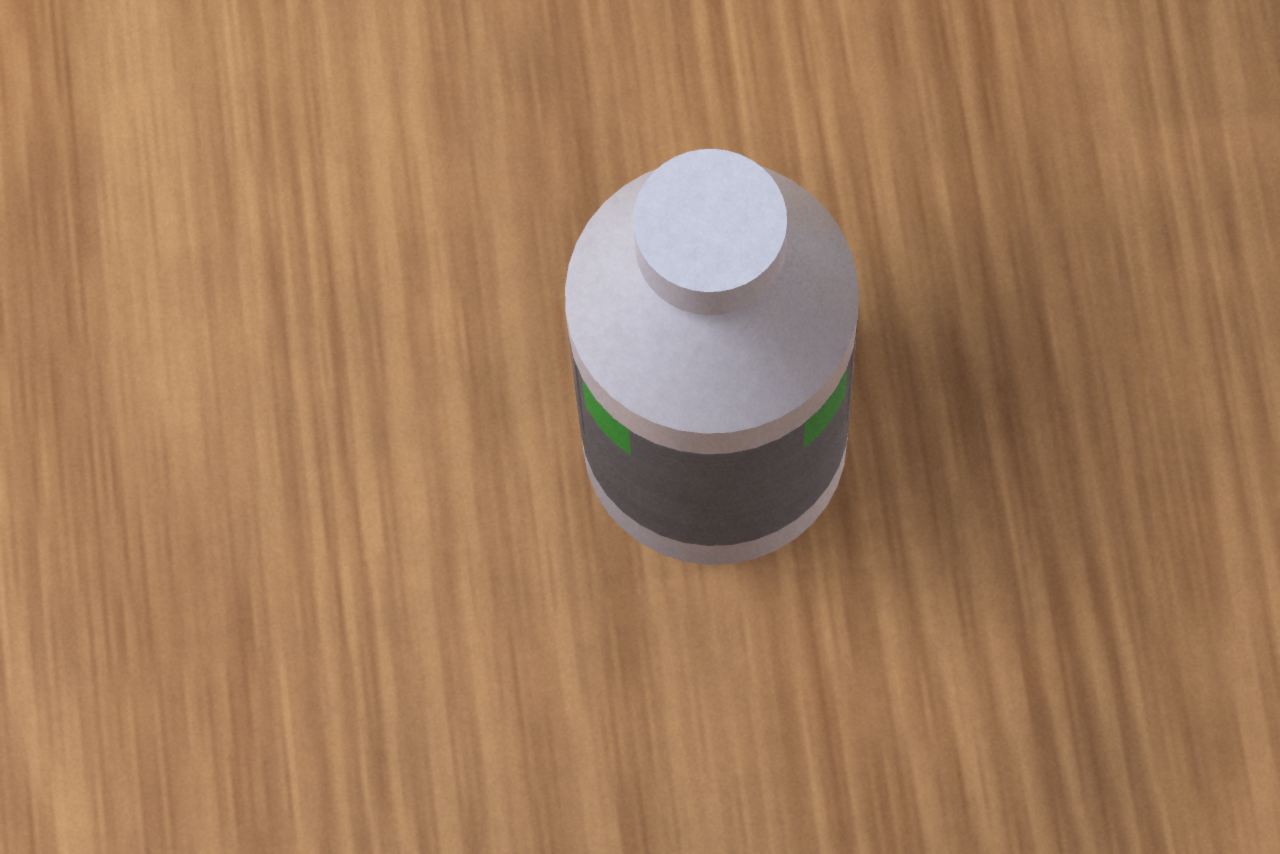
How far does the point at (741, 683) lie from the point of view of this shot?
I'd say 845mm.
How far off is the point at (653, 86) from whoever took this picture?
That's 892mm.
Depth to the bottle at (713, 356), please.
The camera is 753mm from the bottle at (713, 356).
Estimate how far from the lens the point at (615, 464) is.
Roughly 812mm from the viewpoint.
